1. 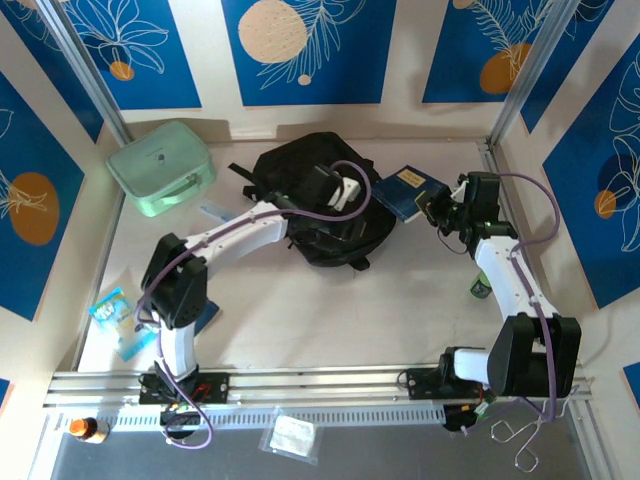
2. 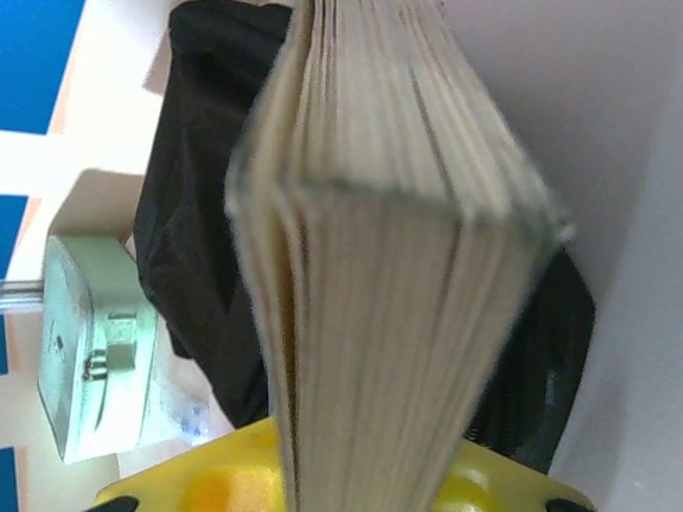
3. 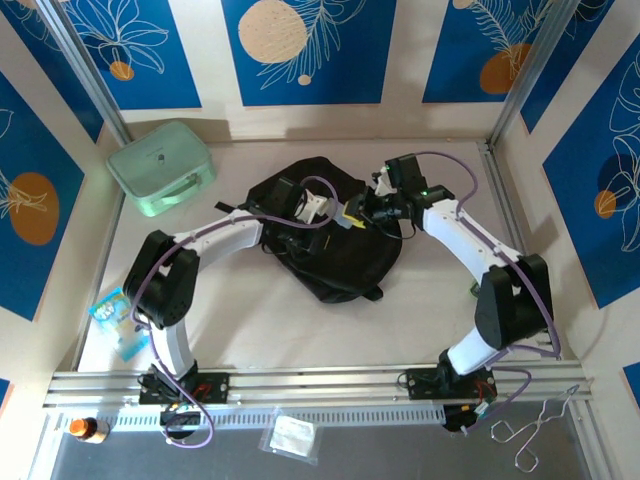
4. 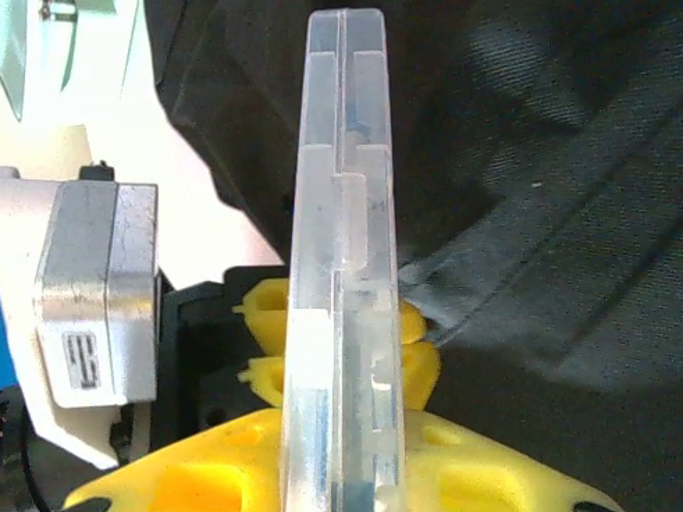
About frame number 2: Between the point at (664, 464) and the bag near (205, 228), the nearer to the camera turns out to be the point at (664, 464).
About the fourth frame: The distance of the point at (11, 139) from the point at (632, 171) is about 697 mm.
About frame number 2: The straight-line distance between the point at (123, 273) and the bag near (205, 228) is 349 mm.
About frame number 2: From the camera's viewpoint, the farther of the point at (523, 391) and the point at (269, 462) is the point at (523, 391).
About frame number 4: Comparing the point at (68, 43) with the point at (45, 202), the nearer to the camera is the point at (45, 202).
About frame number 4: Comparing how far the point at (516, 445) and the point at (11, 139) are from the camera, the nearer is the point at (516, 445).
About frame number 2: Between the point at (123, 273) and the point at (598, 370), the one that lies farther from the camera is the point at (123, 273).
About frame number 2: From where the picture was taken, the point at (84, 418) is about 660 mm away.
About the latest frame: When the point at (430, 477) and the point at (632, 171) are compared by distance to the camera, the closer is the point at (430, 477).
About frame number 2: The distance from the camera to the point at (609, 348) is 242 mm.
